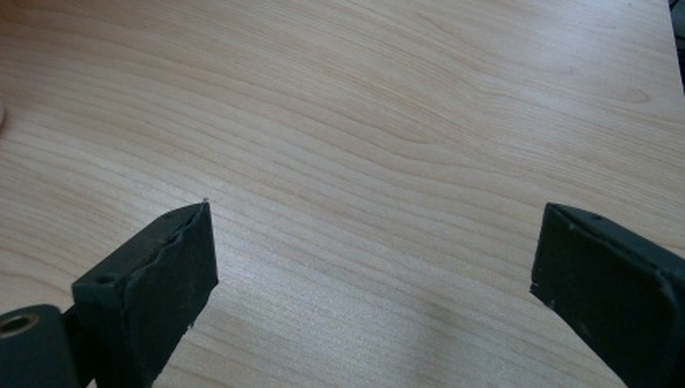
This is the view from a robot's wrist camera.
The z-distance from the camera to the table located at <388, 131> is 16.3 cm.
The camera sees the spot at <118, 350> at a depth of 5.8 cm.
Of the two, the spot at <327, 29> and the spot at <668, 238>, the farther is the spot at <327, 29>.
